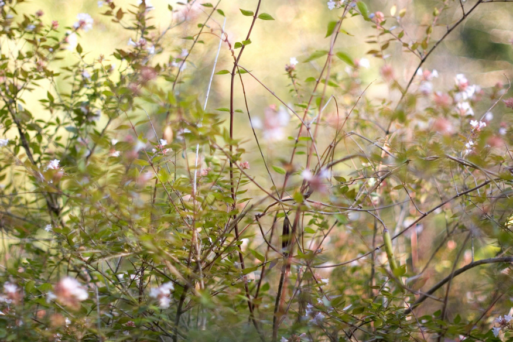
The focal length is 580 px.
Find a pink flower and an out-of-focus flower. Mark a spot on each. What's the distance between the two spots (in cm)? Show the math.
Pink flower: at (70, 292), depth ≈ 65.9 cm
Out-of-focus flower: at (273, 123), depth ≈ 70.2 cm
Gap in the image plane ≈ 30.2 cm
Depth gap = 70.2 - 65.9 = 4.3 cm
Total distance = √(gap in the image plane² + depth gap²) = √(30.2² + 4.3²) = 30.5 cm
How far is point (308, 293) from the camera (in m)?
0.862
